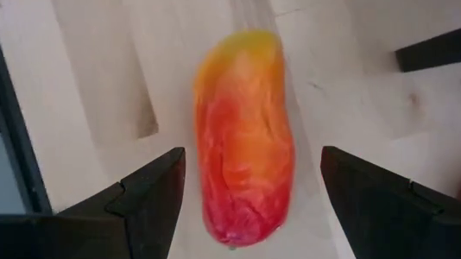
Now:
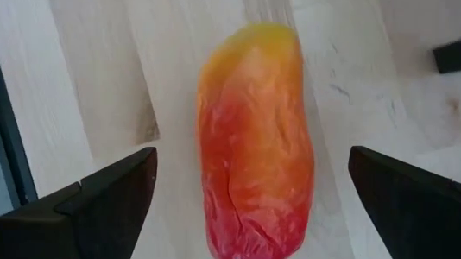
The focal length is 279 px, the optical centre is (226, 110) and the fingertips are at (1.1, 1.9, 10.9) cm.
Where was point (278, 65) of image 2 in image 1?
[263, 66]
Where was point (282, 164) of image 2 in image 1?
[267, 150]
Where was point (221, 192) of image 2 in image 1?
[216, 175]
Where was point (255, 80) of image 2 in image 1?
[244, 79]
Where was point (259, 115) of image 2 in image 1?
[247, 109]
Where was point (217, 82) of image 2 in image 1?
[212, 81]
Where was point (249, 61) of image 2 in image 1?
[238, 63]
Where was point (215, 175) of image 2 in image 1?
[210, 161]
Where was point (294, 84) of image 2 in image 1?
[276, 82]
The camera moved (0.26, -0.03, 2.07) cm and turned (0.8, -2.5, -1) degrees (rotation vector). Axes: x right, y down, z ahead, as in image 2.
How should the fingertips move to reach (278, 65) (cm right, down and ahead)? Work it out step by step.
In image 1: (263, 66)
Lens distortion: small
With the camera's turn undone = (263, 66) rotated by (-0.8, 2.5, 1) degrees = (276, 70)
Disparity in y = 70 − 65 = 5 px, too small to triangulate
Depth by eye ≈ 11.6 cm
Right of the camera = (x − centre x) × depth ÷ focal length = (278 − 226) × 11.6 ÷ 279 = 2.2 cm
Down from the camera = (y − centre y) × depth ÷ focal length = (65 − 110) × 11.6 ÷ 279 = -1.9 cm
From the fingertips = (right, down, depth) − fingertips = (2.2, -1.9, 11.6) − (1.1, 1.9, 10.9) = (1.1, -3.8, 0.7) cm
Between the fingers? no
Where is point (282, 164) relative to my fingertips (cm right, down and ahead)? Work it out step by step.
In image 1: (267, 150)
Lens distortion: small
With the camera's turn undone = (267, 150) rotated by (-0.8, 2.5, 1) degrees = (279, 155)
Disparity in y = 155 − 164 = -9 px, too small to triangulate
Depth by eye ≈ 11.4 cm
Right of the camera = (x − centre x) × depth ÷ focal length = (282 − 226) × 11.4 ÷ 279 = 2.3 cm
Down from the camera = (y − centre y) × depth ÷ focal length = (164 − 110) × 11.4 ÷ 279 = 2.2 cm
From the fingertips = (right, down, depth) − fingertips = (2.3, 2.2, 11.4) − (1.1, 1.9, 10.9) = (1.2, 0.3, 0.5) cm
Between the fingers? yes
